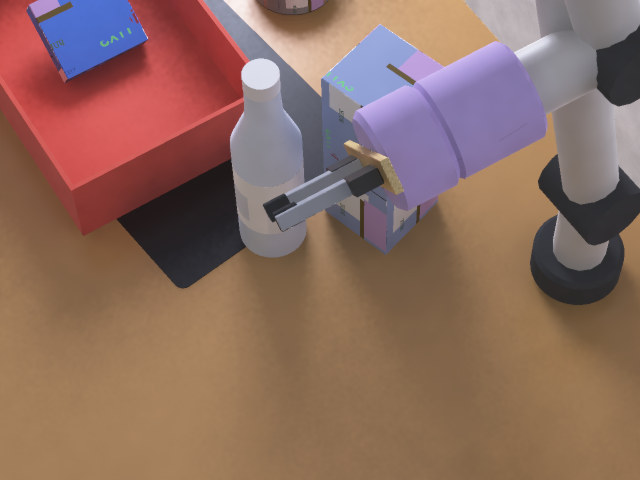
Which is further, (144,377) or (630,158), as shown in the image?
(630,158)

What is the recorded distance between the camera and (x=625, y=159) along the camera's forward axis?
2.257 metres

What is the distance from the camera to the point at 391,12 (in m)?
1.633

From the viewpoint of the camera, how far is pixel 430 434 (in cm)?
140.2

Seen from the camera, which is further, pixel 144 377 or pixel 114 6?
pixel 114 6

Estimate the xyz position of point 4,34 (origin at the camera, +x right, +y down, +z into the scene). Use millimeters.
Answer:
(-304, -198, 1623)

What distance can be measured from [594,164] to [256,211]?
0.303m

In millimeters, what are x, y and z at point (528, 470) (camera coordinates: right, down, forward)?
(171, 190, 1384)

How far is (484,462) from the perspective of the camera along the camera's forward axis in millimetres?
1388

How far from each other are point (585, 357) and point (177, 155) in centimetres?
39.9

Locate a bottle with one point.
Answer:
[265, 161]

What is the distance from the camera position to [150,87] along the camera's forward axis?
1.587 m

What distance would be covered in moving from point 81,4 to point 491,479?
58.6 cm

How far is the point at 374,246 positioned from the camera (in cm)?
149.5

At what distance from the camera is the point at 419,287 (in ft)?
4.838

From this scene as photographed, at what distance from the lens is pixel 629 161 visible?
224.9cm

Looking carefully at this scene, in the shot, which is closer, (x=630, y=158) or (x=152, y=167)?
(x=152, y=167)

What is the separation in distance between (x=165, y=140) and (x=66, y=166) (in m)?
0.124
